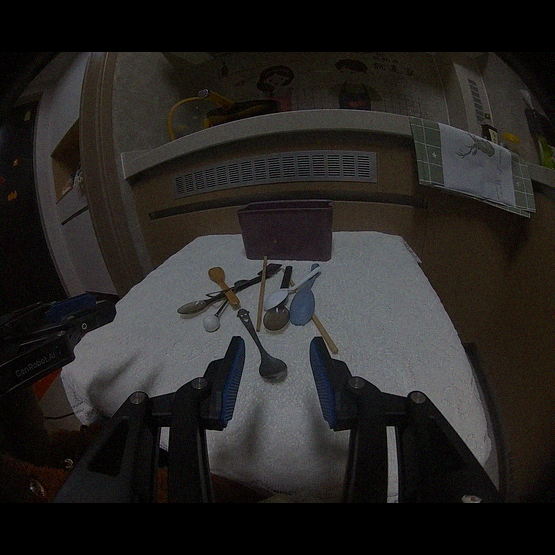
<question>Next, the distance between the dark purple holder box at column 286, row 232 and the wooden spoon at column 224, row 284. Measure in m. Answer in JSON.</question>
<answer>{"estimate_m": 0.150}</answer>
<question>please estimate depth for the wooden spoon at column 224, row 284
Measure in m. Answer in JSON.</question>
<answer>{"estimate_m": 0.346}</answer>
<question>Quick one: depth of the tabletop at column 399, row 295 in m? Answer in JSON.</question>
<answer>{"estimate_m": 0.286}</answer>
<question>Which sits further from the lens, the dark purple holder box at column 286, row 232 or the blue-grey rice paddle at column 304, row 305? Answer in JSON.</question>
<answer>{"estimate": "dark purple holder box"}</answer>
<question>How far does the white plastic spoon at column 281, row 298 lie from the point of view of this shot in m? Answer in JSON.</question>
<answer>{"estimate_m": 0.287}</answer>
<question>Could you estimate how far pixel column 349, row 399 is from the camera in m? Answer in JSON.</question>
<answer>{"estimate_m": 0.070}</answer>
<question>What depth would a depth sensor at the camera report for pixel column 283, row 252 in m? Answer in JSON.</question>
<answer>{"estimate_m": 0.415}</answer>
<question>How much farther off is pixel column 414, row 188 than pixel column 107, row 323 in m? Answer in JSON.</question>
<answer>{"estimate_m": 0.282}</answer>
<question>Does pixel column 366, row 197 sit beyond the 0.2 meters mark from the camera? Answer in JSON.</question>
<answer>{"estimate": true}</answer>
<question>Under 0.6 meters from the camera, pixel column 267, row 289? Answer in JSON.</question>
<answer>{"estimate": true}</answer>
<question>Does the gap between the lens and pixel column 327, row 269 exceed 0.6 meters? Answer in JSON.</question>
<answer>{"estimate": false}</answer>
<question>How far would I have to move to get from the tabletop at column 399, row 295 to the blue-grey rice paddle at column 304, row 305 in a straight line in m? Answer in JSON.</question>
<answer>{"estimate_m": 0.152}</answer>
